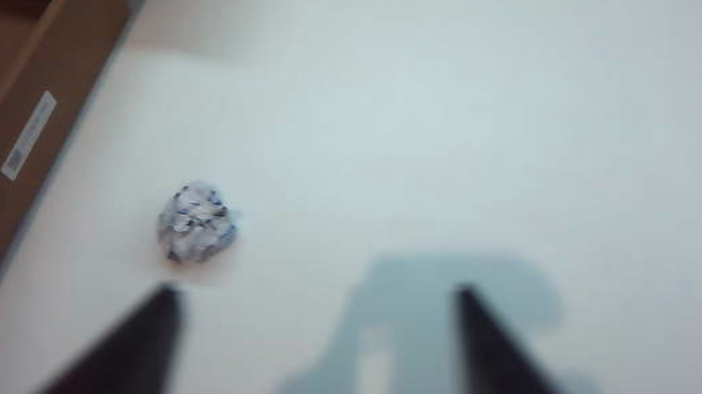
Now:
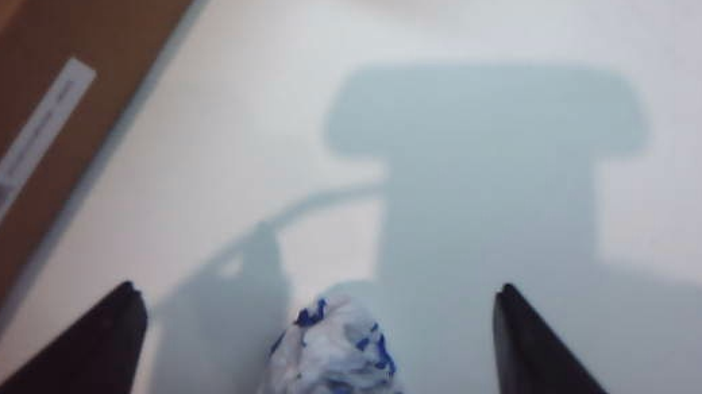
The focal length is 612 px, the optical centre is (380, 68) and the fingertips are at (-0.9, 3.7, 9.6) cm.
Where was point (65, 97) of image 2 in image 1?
[44, 111]
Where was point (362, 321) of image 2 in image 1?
[206, 188]
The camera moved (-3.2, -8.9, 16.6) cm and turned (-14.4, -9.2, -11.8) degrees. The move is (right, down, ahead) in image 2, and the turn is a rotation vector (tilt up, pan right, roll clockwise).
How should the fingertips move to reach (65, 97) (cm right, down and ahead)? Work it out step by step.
In image 1: (44, 111)
Lens distortion: small
Without the rotation = (44, 111) rotated by (14.4, 9.2, 11.8) degrees = (169, -98)
Disparity in y = -98 − 97 = -195 px
Pixels from centre = -98 − 68 = -166 px
Depth = (focal length × move down − pixels from centre × move ahead) ÷ disparity = (612 × (-8.9) − (-166) × 16.6) ÷ (-195) = (-5446.8 − (-2755.6)) ÷ (-195) = -2691.2 ÷ (-195) = 13.8 cm
Right of the camera = (x − centre x) × depth ÷ focal length = (65 − 380) × 13.8 ÷ 612 = -7.1 cm
Down from the camera = (y − centre y) × depth ÷ focal length = (97 − 68) × 13.8 ÷ 612 = 0.7 cm
From the fingertips = (right, down, depth) − fingertips = (-7.1, 0.7, 13.8) − (-0.9, 3.7, 9.6) = (-6.2, -3.0, 4.2) cm
Between the fingers? no
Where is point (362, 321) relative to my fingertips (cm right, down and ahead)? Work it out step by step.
In image 1: (206, 188)
Lens distortion: small
Without the rotation = (206, 188) rotated by (14.4, 9.2, 11.8) degrees = (305, 6)
Disparity in y = 6 − 321 = -315 px
Pixels from centre = 6 − 68 = -62 px
Depth = (focal length × move down − pixels from centre × move ahead) ÷ disparity = (612 × (-8.9) − (-62) × 16.6) ÷ (-315) = (-5446.8 − (-1029.2)) ÷ (-315) = -4417.6 ÷ (-315) = 14.0 cm
Right of the camera = (x − centre x) × depth ÷ focal length = (362 − 380) × 14.0 ÷ 612 = -0.4 cm
Down from the camera = (y − centre y) × depth ÷ focal length = (321 − 68) × 14.0 ÷ 612 = 5.8 cm
From the fingertips = (right, down, depth) − fingertips = (-0.4, 5.8, 14.0) − (-0.9, 3.7, 9.6) = (0.5, 2.1, 4.4) cm
Between the fingers? no
